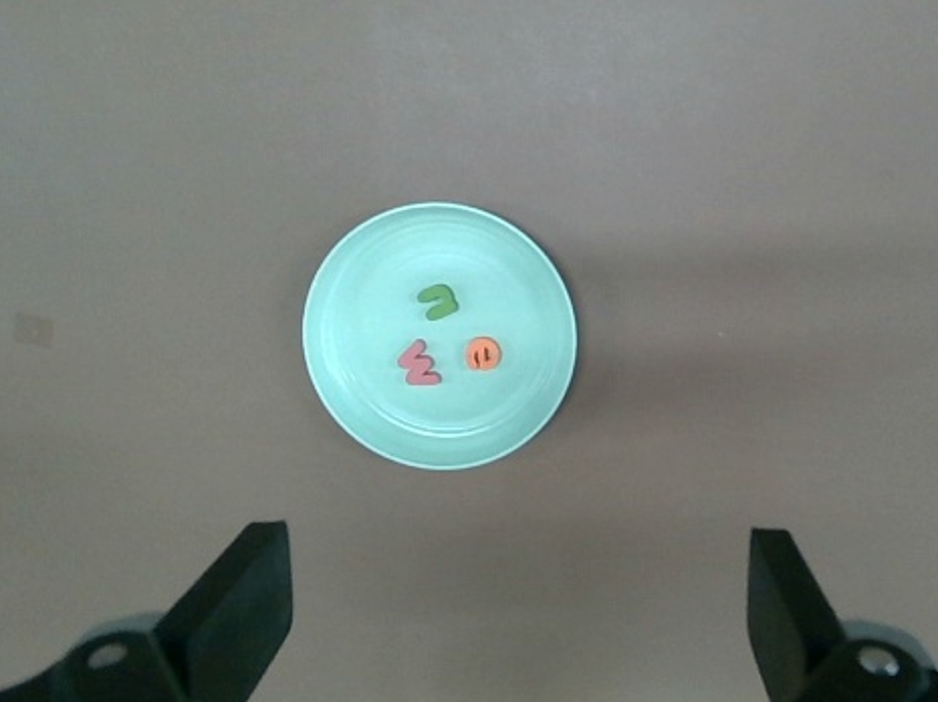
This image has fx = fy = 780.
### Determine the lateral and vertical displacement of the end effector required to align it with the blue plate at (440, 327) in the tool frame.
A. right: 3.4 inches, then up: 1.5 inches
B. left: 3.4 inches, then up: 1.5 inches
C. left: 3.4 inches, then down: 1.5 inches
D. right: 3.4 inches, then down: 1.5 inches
C.

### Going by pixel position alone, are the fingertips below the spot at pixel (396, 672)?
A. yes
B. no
B.

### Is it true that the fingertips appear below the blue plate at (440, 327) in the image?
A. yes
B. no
A.

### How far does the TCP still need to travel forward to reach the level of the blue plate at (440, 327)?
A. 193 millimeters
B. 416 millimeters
B.

